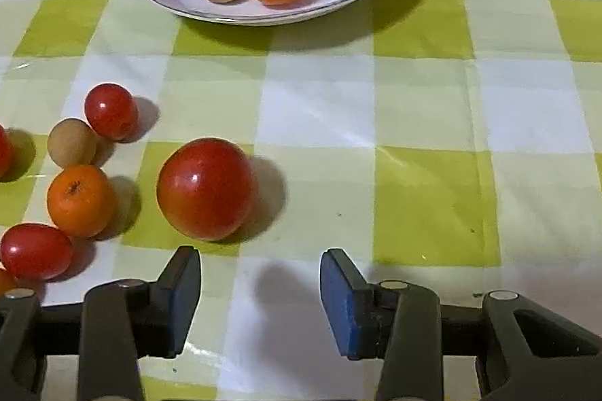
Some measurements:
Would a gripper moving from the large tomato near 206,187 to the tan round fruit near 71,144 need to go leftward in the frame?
Yes
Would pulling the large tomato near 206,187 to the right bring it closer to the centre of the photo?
Yes
